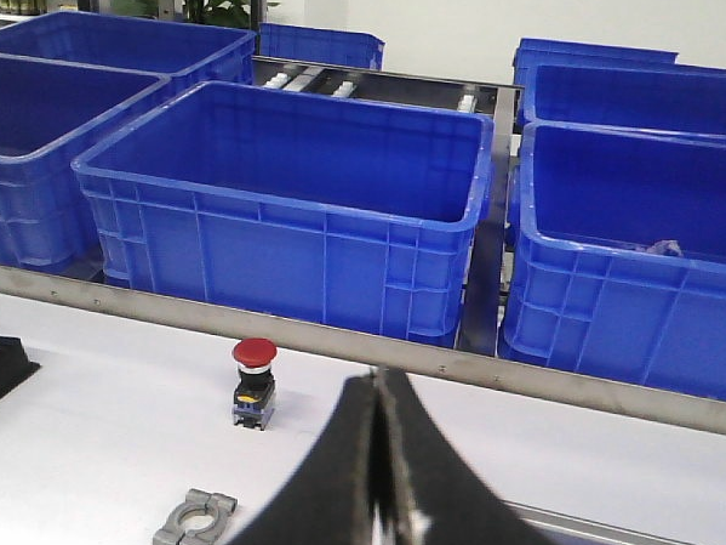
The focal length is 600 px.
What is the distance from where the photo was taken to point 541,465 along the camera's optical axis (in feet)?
1.73

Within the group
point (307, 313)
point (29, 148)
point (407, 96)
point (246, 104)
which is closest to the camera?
point (307, 313)

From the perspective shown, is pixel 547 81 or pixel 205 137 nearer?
pixel 205 137

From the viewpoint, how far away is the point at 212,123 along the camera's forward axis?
0.86 metres

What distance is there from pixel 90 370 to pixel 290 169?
1.343ft

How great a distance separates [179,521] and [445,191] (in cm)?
55.5

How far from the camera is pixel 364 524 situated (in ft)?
0.23

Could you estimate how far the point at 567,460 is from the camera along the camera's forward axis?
1.760ft

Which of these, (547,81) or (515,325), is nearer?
(515,325)

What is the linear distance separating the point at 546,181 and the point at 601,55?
1.01 meters

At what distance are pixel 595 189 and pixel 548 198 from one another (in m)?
0.06

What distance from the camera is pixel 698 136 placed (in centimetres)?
74.5

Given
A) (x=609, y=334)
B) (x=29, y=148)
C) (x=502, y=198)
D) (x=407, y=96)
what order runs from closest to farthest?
1. (x=609, y=334)
2. (x=502, y=198)
3. (x=29, y=148)
4. (x=407, y=96)

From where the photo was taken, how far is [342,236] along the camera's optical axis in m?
0.58

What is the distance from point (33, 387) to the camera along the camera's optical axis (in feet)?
1.88

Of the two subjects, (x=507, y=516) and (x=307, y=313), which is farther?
(x=307, y=313)

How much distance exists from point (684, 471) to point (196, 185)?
1.713 ft

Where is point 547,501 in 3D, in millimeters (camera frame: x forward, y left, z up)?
(492, -149, -185)

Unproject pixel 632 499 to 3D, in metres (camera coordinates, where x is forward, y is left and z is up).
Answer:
(0.501, -0.222, -0.186)

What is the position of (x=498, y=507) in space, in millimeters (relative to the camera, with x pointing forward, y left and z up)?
(72, -16, -28)

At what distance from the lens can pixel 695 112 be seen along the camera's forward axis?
98.9 cm

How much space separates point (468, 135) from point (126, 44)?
0.77 metres

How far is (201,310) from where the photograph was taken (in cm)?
67.0
